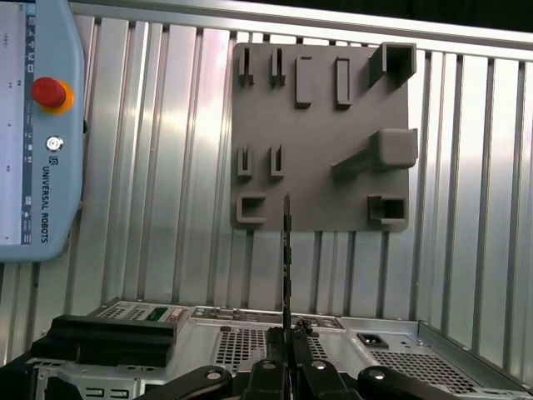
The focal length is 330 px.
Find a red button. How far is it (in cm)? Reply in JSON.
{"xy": [49, 92], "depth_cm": 32.4}
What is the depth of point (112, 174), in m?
0.376
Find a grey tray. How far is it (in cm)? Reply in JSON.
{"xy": [321, 124], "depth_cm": 38.1}
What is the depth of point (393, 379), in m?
0.105
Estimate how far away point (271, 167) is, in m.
0.353
